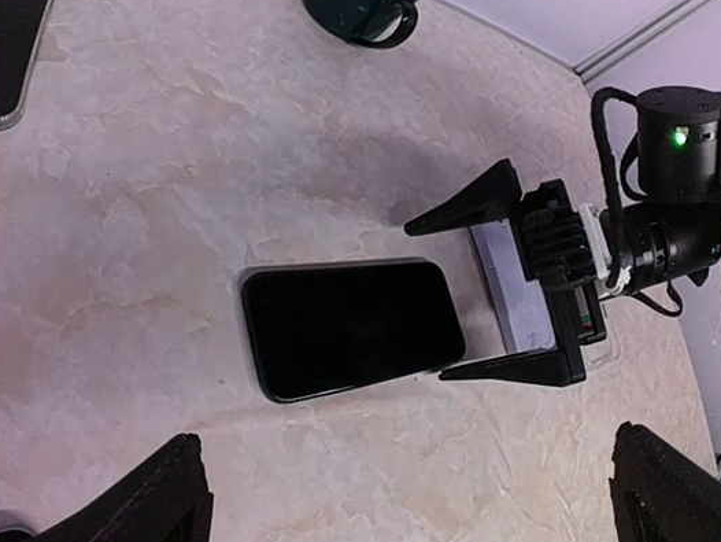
gripper advance to level with the phone at (333, 328)	0.152 m
fingertip-to-phone at (333, 328) lateral offset	left 0.040 m
